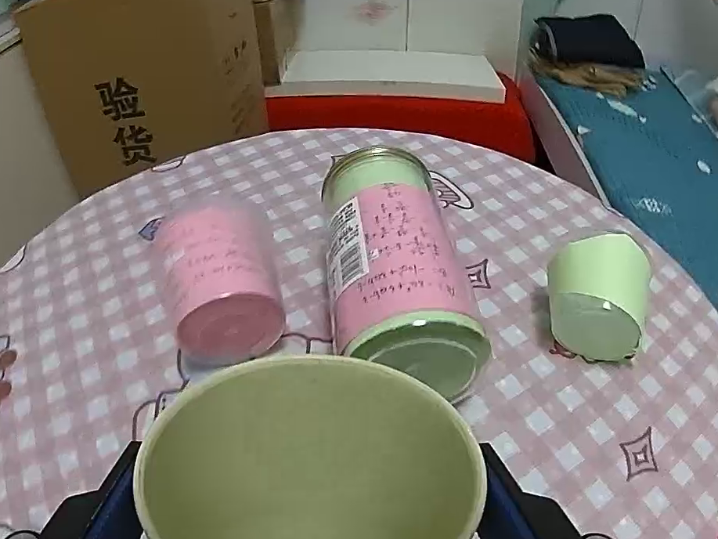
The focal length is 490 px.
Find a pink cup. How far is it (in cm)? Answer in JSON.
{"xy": [219, 293], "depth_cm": 21.3}
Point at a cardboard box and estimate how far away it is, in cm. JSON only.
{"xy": [149, 66], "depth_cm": 82.6}
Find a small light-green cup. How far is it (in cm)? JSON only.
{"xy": [600, 301], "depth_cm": 20.0}
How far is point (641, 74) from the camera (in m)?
1.01
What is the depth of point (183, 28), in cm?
75.8
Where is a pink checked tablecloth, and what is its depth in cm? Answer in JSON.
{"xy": [580, 442], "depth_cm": 20.2}
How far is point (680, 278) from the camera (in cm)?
26.2
